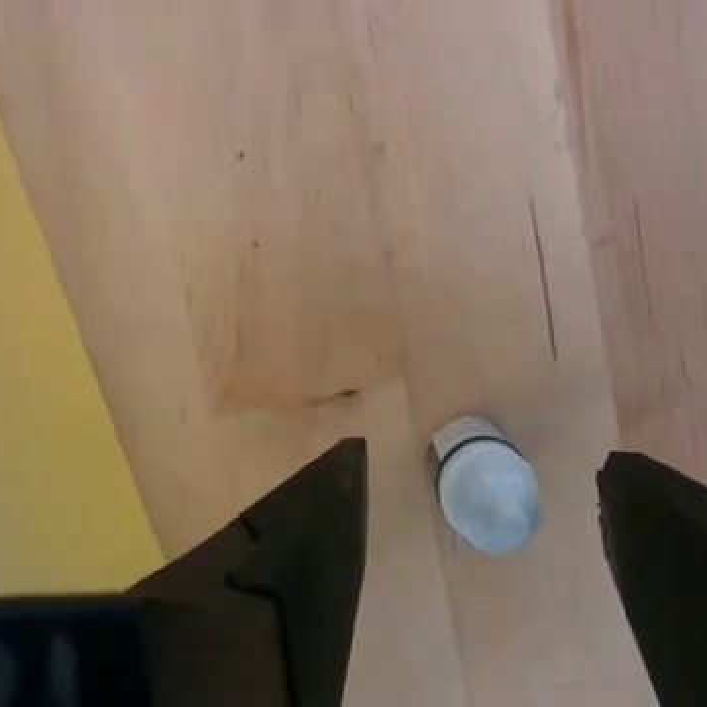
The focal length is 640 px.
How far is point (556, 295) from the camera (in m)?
0.144
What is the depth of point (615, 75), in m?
0.142
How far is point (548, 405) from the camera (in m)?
0.146
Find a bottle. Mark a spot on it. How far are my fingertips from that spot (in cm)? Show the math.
Where the fingertips would meet: at (492, 471), depth ≈ 11.0 cm
Bottle: at (488, 480), depth ≈ 11.1 cm
Forward = object depth − fingertip depth = 11.1 − 11.0 = 0.1 cm
Right of the fingertips ≈ -0.1 cm
Down from the fingertips ≈ 0.2 cm
Straight-line distance = √(forward² + right² + down²) = √(0.1² + (-0.1)² + 0.2²) = 0.2 cm
